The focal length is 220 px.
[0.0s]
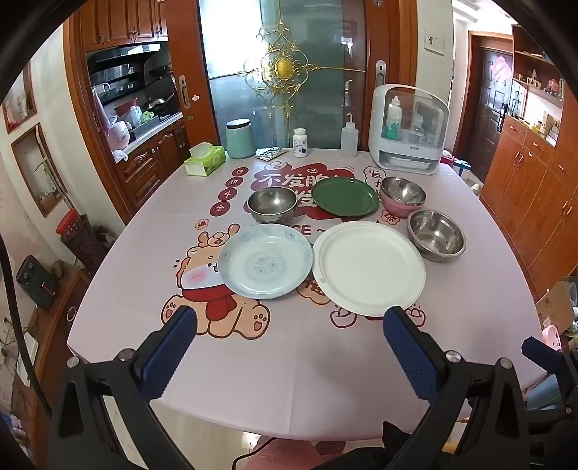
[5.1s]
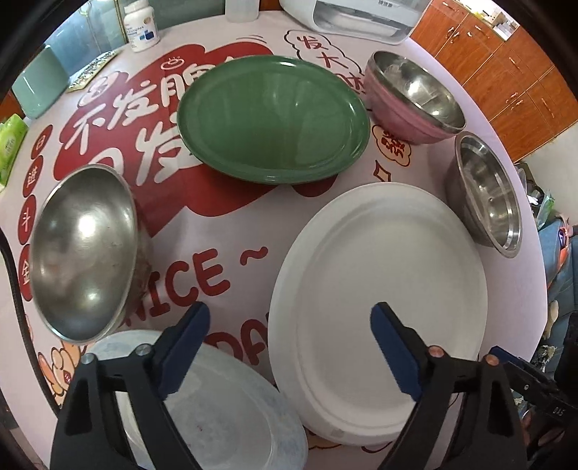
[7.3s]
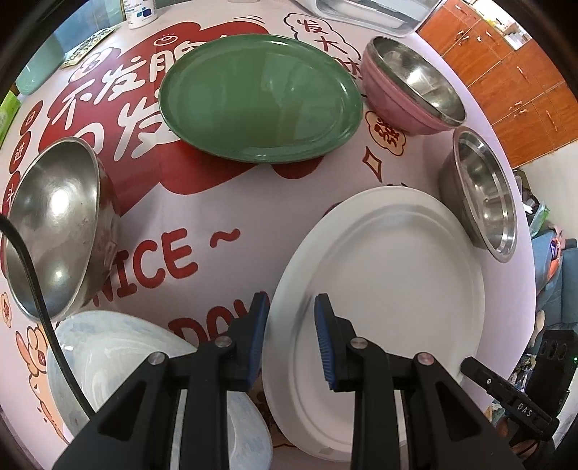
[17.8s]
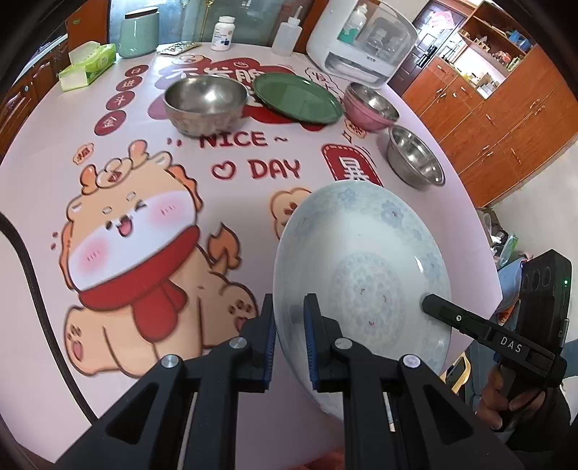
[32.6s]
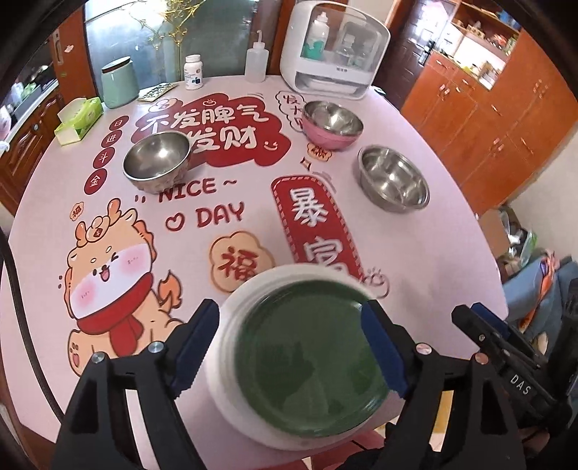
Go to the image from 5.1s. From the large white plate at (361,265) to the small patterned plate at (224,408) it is 15.3cm.
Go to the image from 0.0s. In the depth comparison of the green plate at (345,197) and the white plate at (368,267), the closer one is the white plate.
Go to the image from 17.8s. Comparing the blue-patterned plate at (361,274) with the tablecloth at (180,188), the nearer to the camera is the blue-patterned plate.
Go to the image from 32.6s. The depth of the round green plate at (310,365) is 20.3cm.
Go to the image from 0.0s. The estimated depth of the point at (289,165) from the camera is 71.3cm.
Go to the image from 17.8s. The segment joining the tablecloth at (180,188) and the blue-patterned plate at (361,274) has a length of 20.0cm.
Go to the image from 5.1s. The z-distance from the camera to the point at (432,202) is 17.4cm.
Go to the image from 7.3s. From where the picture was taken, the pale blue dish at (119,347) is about 10.4cm away.
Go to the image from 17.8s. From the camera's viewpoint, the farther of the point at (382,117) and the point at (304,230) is the point at (382,117).
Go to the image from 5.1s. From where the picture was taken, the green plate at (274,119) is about 18.0cm away.
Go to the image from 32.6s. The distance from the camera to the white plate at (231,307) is 23.1cm.
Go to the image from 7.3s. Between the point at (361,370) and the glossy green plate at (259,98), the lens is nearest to the point at (361,370).
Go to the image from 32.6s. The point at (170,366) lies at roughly 6.7cm from the camera.
